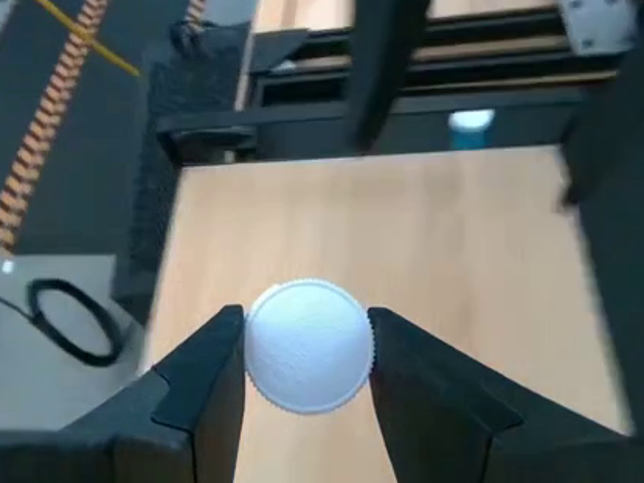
distance from the surface at x=92, y=83 to the surface at x=574, y=241 is roughly 201.0 cm
Going straight from the surface at x=489, y=348 to the surface at x=351, y=371 covers 13.4 cm.
The scene depth at the surface at x=351, y=371 is 9.6 cm.
The depth offset of the surface at x=92, y=83 relative to the surface at x=564, y=312 is 164.4 cm.
